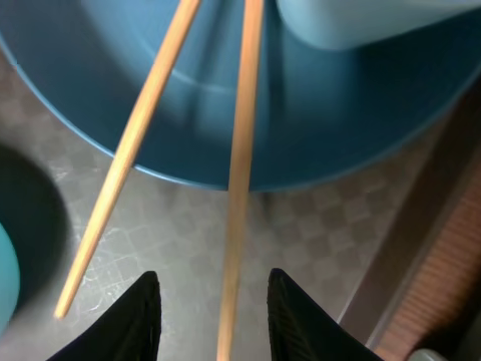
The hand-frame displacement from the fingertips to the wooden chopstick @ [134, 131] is 25 mm left, 38 mm up and 40 mm forward.
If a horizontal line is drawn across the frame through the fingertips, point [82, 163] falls above it.
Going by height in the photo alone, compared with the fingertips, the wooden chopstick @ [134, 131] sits higher.
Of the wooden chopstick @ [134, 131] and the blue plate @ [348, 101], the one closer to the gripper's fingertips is the wooden chopstick.
